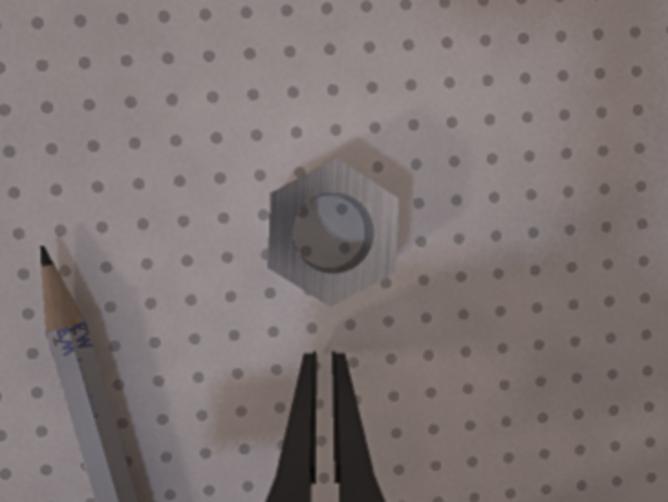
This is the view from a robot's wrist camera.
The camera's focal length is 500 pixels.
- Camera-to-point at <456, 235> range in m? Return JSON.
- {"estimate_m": 0.115}
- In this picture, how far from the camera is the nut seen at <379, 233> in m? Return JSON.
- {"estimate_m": 0.100}
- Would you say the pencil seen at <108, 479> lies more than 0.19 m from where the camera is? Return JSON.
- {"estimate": false}
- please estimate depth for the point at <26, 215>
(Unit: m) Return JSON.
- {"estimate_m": 0.107}
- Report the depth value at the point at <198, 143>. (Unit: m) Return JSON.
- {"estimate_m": 0.109}
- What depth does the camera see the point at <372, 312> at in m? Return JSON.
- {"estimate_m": 0.115}
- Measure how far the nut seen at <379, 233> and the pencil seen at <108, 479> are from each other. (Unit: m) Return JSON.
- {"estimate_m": 0.076}
